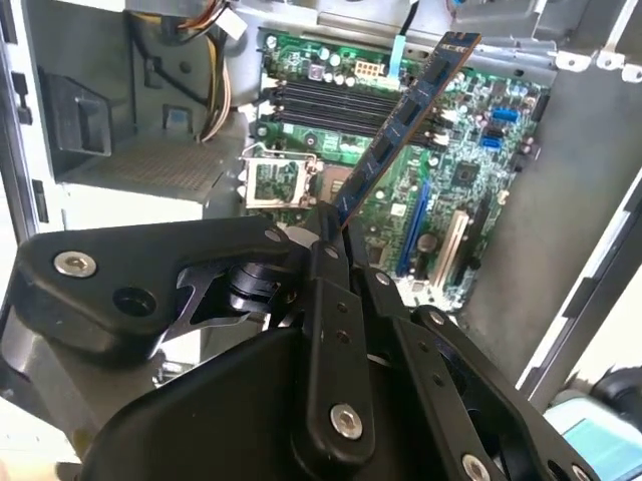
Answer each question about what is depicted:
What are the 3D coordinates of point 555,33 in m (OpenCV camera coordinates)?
(0.195, -0.171, 0.325)

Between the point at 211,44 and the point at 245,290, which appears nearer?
the point at 245,290

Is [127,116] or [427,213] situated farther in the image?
[427,213]

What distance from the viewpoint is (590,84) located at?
29.3 centimetres

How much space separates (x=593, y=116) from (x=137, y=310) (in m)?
0.332

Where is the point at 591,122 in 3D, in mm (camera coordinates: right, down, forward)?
(198, -86, 287)

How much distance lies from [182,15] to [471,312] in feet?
1.235

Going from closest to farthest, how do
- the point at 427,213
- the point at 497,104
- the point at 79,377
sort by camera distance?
the point at 79,377, the point at 497,104, the point at 427,213

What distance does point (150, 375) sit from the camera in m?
0.069

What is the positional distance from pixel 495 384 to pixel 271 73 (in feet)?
0.974

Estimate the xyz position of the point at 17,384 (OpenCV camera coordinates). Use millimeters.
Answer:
(-57, 27, 74)

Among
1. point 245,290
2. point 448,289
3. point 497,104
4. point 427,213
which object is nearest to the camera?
point 245,290

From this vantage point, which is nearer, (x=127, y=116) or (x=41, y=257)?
(x=41, y=257)

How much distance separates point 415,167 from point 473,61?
0.099 metres

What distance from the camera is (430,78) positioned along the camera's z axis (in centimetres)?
14.1

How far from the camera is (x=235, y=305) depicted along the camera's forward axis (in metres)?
0.106

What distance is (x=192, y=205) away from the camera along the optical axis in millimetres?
229

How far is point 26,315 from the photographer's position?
0.065m

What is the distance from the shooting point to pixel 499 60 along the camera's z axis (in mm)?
332

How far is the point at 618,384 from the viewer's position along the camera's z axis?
0.514 metres

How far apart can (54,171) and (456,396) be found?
23.0cm

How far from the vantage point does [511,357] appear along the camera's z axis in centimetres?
34.3
